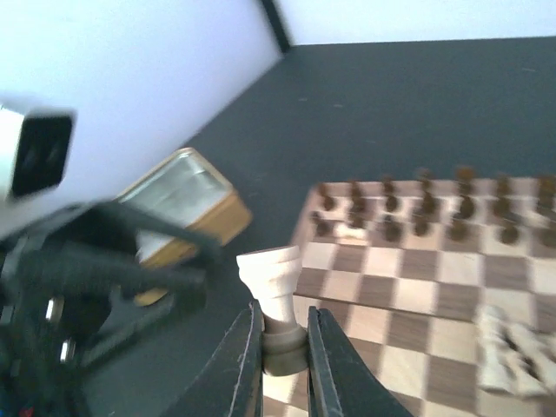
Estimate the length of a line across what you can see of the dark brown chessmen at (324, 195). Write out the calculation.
True span ~ 3.2 cm
Edge pixels: (318, 183), (331, 209)
Span in pixels = sqrt((331 - 318)**2 + (209 - 183)**2) = 29 px
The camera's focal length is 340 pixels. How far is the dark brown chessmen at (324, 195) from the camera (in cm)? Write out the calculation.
Distance = focal length * true span / span in pixels = 340 * 3.2 / 29 = 37.5 cm
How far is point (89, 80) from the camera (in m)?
0.61
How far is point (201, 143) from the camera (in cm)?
65.6
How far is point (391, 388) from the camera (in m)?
0.23
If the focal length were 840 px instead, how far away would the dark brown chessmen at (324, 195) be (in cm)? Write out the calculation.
Distance = focal length * true span / span in pixels = 840 * 3.2 / 29 = 92.7 cm
